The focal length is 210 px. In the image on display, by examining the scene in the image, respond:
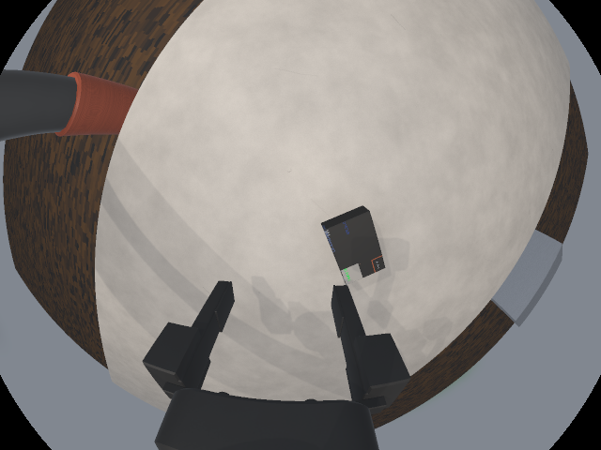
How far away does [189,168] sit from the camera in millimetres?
175

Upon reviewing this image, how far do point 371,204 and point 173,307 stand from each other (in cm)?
27.8

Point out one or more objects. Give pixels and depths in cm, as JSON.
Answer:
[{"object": "box", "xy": [354, 244], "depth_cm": 18.7}]

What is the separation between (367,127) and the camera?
17.1 cm

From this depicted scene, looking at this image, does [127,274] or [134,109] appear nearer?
[134,109]

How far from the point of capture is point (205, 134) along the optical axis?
0.166 meters

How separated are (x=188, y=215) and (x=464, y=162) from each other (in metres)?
0.312

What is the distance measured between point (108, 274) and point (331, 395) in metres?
0.461

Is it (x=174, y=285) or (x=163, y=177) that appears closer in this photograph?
(x=163, y=177)

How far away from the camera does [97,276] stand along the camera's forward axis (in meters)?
0.212

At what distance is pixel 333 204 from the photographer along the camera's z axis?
0.640 ft

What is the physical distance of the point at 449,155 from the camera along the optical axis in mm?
181

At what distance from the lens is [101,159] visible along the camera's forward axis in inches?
37.87

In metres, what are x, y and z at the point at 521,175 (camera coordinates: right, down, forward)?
(0.352, -0.079, 0.191)

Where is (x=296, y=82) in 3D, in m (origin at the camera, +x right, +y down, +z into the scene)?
(-0.004, -0.127, 0.155)

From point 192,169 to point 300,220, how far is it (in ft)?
0.378

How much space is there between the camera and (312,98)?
0.161 meters
